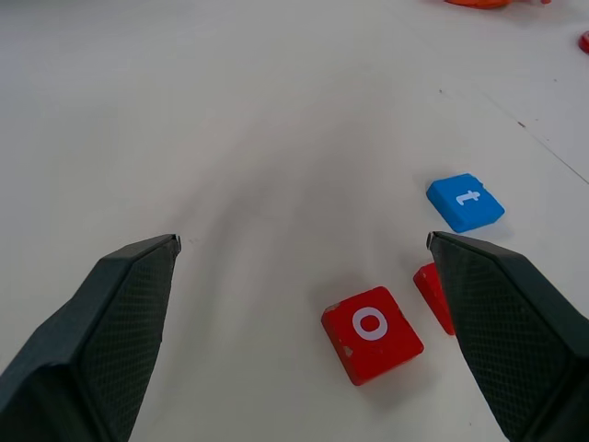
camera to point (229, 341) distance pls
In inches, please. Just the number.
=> 5.6
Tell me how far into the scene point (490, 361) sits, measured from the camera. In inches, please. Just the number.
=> 2.9
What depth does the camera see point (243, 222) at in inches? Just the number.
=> 7.1
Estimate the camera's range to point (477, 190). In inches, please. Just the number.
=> 8.0
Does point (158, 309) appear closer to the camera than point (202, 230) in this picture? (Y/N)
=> Y
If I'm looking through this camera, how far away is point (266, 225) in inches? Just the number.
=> 7.1
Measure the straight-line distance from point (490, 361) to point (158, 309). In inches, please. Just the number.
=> 2.9
